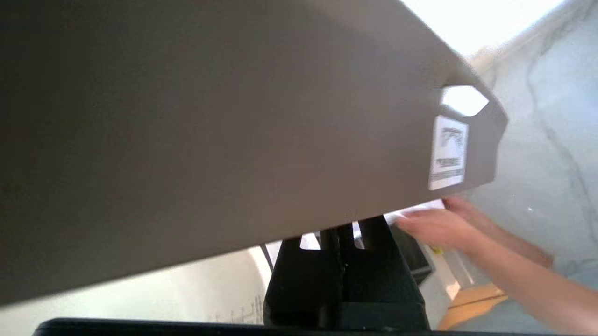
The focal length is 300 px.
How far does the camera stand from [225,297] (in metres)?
0.335
